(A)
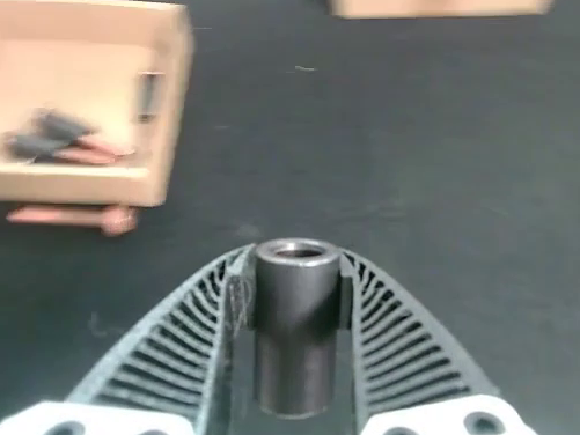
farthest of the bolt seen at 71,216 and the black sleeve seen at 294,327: The bolt
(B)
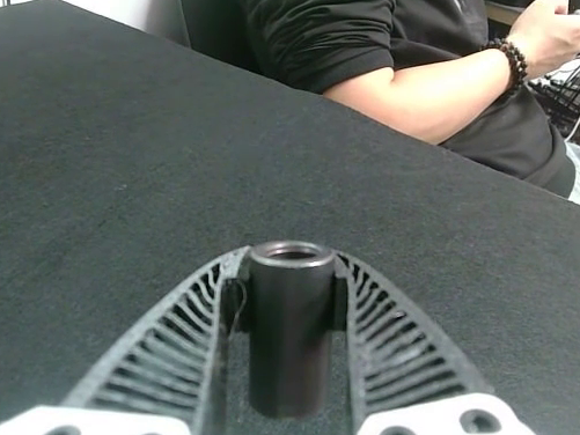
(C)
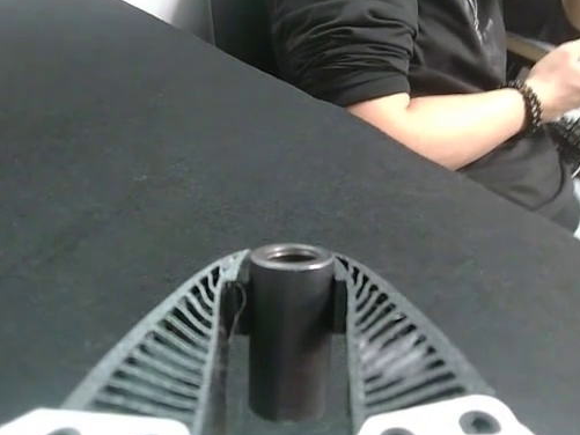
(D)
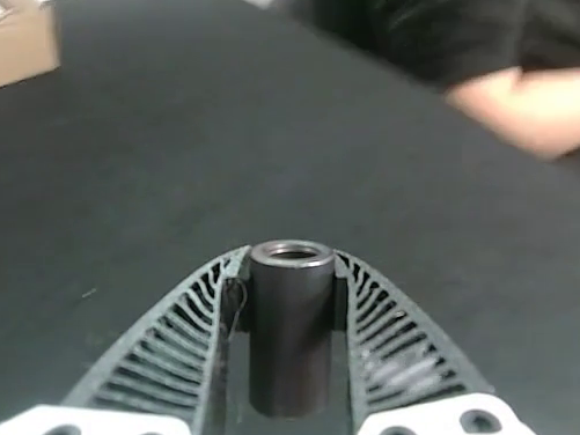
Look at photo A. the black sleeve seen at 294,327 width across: 21 mm
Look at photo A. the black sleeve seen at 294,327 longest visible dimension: 42 mm
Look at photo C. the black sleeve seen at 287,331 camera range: 118 mm
